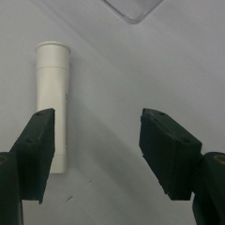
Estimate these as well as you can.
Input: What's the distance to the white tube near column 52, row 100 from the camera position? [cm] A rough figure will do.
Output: Looks like 14 centimeters.
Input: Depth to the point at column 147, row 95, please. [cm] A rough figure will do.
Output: The point at column 147, row 95 sits about 16 centimeters away.
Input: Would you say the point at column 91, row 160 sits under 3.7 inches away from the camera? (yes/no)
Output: no
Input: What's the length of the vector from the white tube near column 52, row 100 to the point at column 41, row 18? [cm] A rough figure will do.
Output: I'd say 8 centimeters.
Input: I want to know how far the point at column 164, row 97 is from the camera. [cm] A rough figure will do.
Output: 17 centimeters or so.
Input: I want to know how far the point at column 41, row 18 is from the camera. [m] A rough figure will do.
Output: 0.17 meters.
